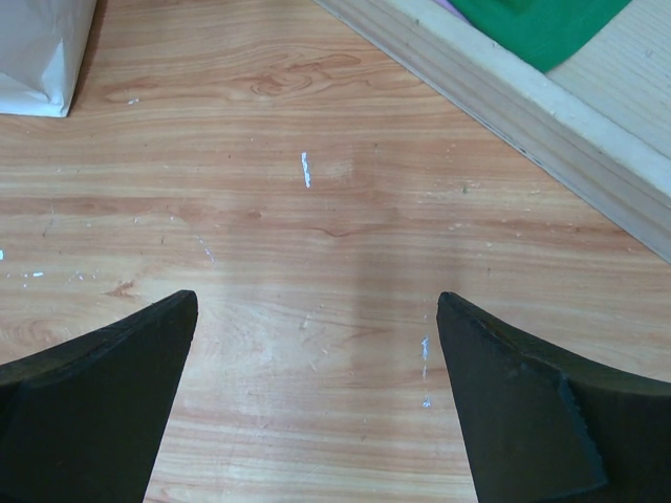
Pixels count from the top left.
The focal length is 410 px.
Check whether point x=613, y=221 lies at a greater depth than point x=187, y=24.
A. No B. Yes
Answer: A
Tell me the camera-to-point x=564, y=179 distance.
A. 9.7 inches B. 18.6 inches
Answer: A
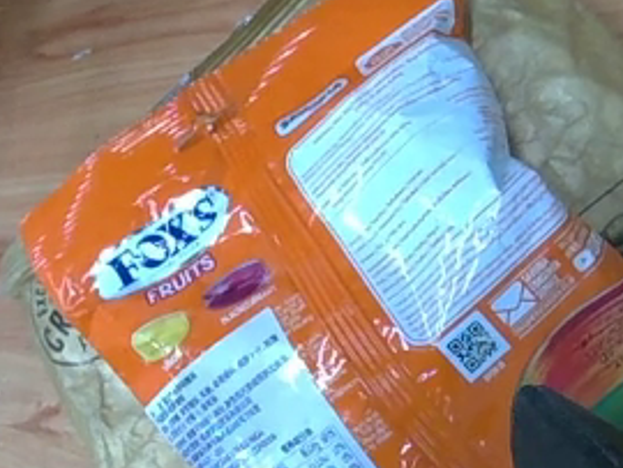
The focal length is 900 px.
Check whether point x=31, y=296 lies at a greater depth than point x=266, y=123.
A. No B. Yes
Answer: B
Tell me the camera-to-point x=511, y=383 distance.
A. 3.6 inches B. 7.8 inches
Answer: B
